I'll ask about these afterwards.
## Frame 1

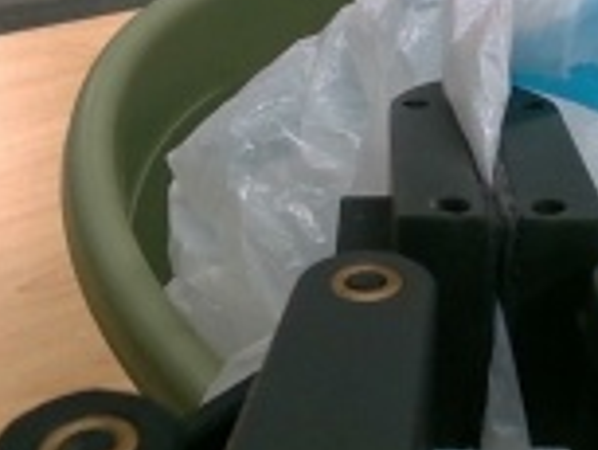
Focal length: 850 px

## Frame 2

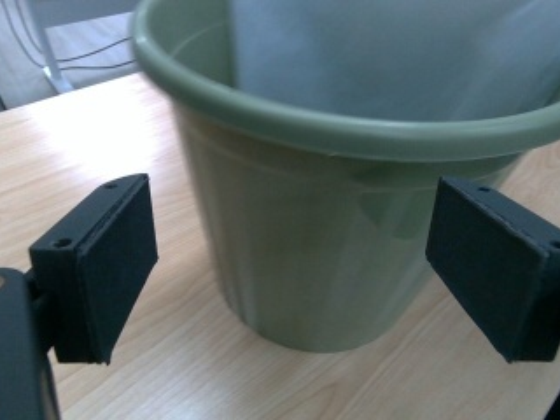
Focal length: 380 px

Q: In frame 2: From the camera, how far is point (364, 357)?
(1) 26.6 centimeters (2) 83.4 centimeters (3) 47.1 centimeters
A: (1) 26.6 centimeters
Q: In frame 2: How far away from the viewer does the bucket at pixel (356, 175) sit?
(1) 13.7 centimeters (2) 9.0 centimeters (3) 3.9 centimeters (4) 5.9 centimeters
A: (1) 13.7 centimeters
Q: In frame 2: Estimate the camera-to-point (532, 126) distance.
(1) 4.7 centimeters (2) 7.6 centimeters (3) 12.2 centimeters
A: (3) 12.2 centimeters
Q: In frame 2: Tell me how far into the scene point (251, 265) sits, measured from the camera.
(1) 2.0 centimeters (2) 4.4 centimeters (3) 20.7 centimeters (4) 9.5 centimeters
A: (3) 20.7 centimeters
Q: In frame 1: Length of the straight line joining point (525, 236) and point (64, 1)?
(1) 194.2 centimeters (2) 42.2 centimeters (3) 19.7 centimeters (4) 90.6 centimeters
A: (1) 194.2 centimeters
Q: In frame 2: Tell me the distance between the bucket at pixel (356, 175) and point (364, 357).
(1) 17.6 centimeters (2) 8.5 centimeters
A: (1) 17.6 centimeters
